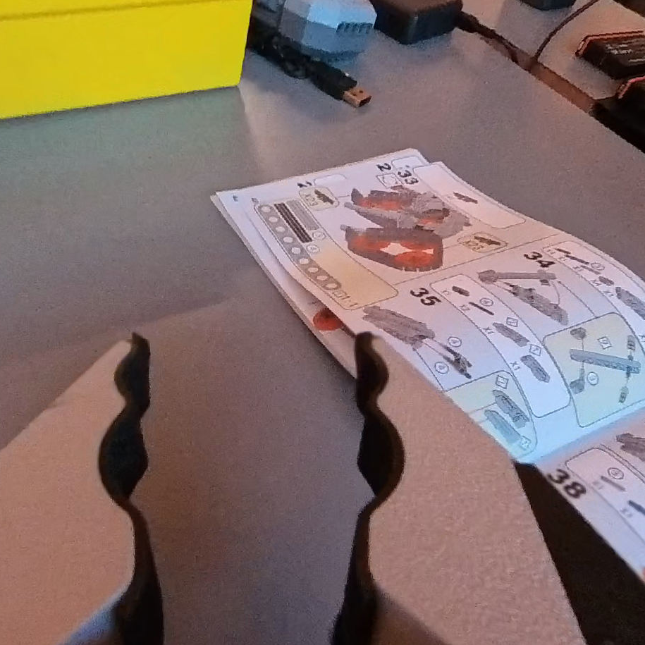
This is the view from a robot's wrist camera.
The spot at column 151, row 323 lies at a distance from the open instruction booklet at column 536, row 342 of about 14.8 cm.
The depth of the open instruction booklet at column 536, row 342 is 22.1 cm.
From where the picture was taken, the spot at column 275, row 359 is about 22.4 cm away.
In this photo, of the spot at column 559, row 502 and the spot at column 200, row 140, the more distant one is the spot at column 200, row 140.
The distance from the spot at column 275, row 359 to the spot at column 205, row 345 is 2.9 cm.
The scene depth at the spot at column 643, row 410 is 23.5 cm.
The distance between the lens and the spot at column 151, row 323 is 22.5 cm.
A string stretched from the spot at column 70, row 395 to the spot at column 559, row 502 would measure 8.6 cm.
